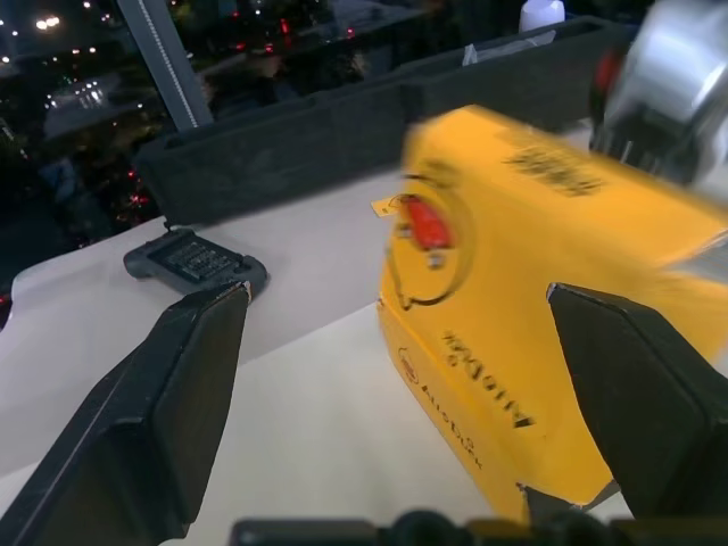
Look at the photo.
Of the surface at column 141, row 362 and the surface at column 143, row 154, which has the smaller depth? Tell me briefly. Pretty sure it's the surface at column 141, row 362.
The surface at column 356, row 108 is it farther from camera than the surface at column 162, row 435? Yep
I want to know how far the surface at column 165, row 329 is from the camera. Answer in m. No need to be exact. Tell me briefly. The camera is 0.07 meters from the surface at column 165, row 329.
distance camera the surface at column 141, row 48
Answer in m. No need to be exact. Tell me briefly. Looks like 0.73 meters.
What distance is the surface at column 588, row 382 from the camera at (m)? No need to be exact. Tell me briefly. Maybe 0.09 meters.
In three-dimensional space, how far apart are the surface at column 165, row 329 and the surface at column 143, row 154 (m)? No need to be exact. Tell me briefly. ~0.54 meters
